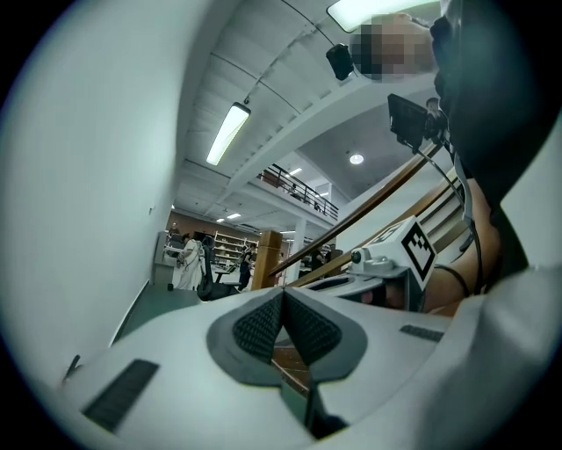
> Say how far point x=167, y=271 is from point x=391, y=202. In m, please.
3.90 meters
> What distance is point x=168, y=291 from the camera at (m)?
1.76 meters
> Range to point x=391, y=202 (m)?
1.60 meters
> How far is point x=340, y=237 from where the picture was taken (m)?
2.10 meters
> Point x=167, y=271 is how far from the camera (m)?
1.91 meters
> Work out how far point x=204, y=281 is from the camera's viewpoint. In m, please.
1.37 meters
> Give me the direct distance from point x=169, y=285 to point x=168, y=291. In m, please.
0.13 meters
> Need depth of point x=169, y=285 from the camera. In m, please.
1.79 meters
